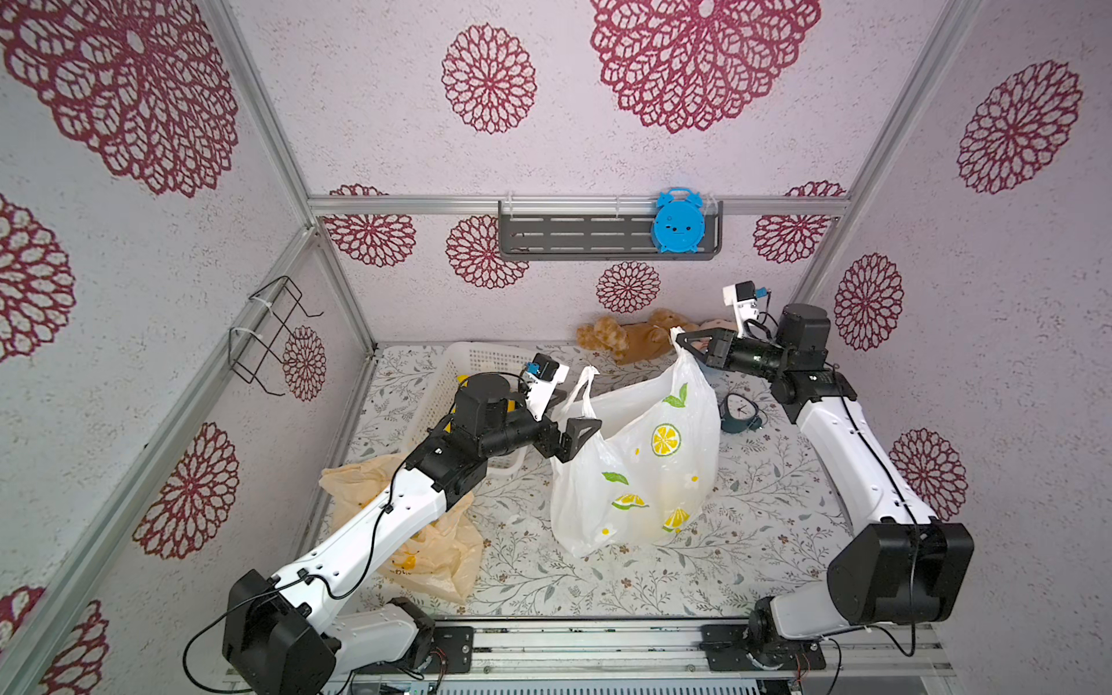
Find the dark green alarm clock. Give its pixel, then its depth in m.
(743, 414), 1.038 m
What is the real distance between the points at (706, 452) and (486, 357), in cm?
58.4
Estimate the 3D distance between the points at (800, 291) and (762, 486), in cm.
53.3
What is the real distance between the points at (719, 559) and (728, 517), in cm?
9.5
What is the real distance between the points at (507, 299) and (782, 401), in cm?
77.2
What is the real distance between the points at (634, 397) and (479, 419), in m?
0.358
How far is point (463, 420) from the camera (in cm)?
55.1
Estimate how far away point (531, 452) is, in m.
0.656
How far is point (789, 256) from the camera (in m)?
1.078
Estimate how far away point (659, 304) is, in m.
1.196
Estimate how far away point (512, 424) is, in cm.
61.4
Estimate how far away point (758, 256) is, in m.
1.075
